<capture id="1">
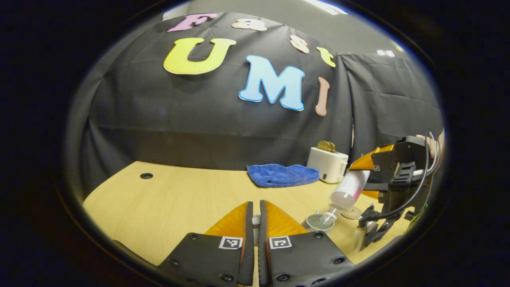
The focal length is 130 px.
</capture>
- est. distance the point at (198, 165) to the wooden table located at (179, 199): 28.1cm
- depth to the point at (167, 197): 28.4cm
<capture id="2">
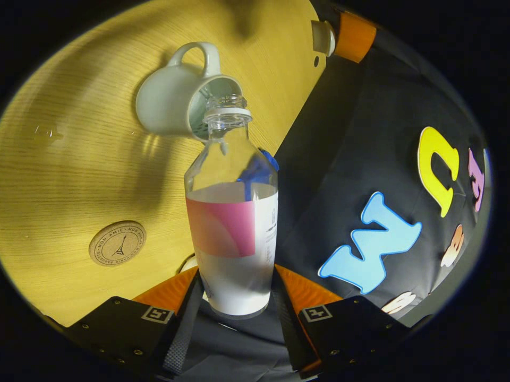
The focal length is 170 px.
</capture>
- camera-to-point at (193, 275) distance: 10.6cm
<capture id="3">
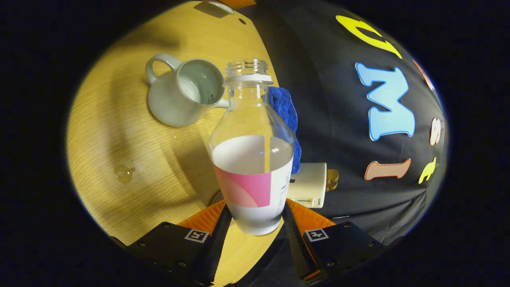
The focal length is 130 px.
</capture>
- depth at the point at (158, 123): 13.5cm
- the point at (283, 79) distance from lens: 42.8cm
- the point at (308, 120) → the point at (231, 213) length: 45.6cm
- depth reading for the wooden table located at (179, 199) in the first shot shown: 29.5cm
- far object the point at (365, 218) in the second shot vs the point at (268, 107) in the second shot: the point at (365, 218) in the second shot
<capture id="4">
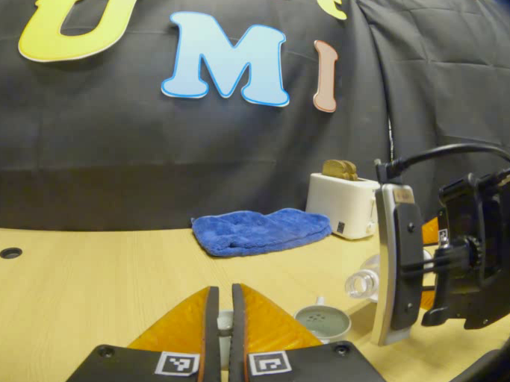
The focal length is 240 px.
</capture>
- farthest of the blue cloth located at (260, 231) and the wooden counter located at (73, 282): the blue cloth
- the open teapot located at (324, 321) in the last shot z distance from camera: 23.1cm
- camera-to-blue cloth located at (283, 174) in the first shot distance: 56.7cm
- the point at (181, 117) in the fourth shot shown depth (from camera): 54.6cm
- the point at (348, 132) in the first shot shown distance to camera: 83.6cm
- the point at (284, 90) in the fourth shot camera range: 68.5cm
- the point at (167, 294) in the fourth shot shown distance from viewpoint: 32.2cm
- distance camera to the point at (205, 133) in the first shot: 53.4cm
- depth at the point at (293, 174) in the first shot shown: 56.9cm
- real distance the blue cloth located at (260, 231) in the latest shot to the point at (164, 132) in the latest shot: 36.2cm
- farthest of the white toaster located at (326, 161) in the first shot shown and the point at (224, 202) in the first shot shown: the white toaster located at (326, 161) in the first shot shown
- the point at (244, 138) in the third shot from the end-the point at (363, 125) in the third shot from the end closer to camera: the point at (244, 138) in the third shot from the end
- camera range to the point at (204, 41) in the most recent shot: 52.7cm
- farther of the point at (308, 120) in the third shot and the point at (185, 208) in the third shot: the point at (308, 120) in the third shot
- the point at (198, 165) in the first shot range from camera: 55.9cm
